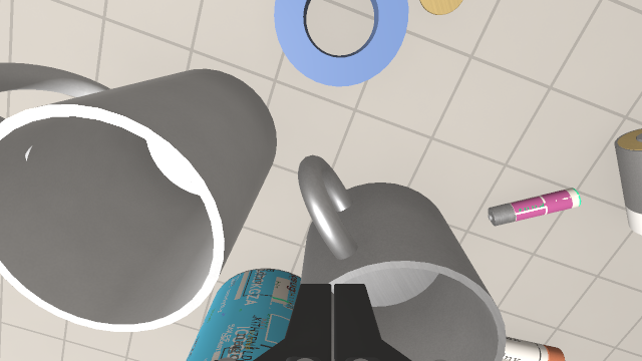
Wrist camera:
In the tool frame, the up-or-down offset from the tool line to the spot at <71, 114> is 0.050 m up.
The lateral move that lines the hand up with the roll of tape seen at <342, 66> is 0.004 m right.
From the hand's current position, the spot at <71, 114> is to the left.
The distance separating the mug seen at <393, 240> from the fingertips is 0.054 m.
